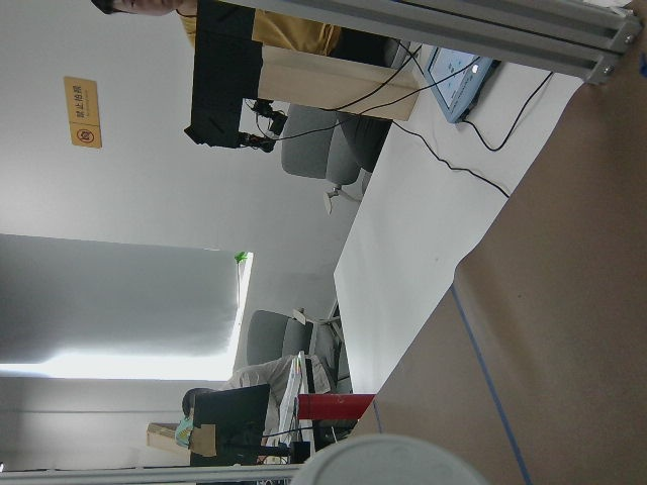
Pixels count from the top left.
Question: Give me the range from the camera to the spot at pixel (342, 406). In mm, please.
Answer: ~1198 mm

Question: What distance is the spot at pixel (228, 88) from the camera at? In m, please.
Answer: ~1.106 m

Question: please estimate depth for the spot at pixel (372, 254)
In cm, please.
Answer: ~138.1 cm

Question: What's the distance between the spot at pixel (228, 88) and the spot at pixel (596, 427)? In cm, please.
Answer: ~98.0 cm

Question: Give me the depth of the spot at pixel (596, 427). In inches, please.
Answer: ~18.1 in

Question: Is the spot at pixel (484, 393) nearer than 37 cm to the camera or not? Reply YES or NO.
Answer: NO

